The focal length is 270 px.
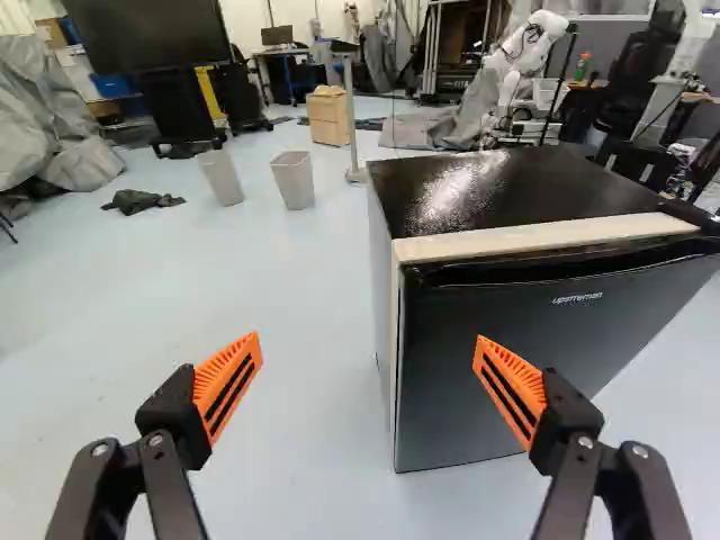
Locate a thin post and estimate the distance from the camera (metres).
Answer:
(352, 124), 2.251 metres

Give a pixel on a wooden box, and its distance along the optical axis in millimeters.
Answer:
(330, 115), 3149 millimeters

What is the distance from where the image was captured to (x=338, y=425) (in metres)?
0.915

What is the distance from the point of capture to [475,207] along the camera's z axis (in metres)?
0.431

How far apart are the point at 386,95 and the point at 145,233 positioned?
6.542m

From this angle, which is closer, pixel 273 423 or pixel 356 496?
pixel 356 496

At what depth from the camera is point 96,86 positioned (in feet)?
12.018

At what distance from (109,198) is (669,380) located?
426.6 cm

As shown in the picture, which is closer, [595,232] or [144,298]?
[595,232]

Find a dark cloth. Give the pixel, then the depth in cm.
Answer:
[141,201], 231.4 cm

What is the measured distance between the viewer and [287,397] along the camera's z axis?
1.000 metres

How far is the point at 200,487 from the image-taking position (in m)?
0.795

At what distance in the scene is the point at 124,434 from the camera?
91.7 centimetres

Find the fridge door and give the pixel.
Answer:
[531,357]

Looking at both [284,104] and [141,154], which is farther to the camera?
[284,104]

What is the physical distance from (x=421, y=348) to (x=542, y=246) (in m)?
0.213

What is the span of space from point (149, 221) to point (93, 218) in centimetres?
60.2

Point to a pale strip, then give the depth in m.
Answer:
(540, 239), 0.353 m

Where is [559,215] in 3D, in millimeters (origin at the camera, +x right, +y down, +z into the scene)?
(280, -98, 398)

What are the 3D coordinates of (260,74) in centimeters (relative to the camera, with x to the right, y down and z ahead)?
(-252.7, -468.4, 602.3)

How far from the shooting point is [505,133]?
2080 mm

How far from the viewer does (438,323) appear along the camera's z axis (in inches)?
14.49
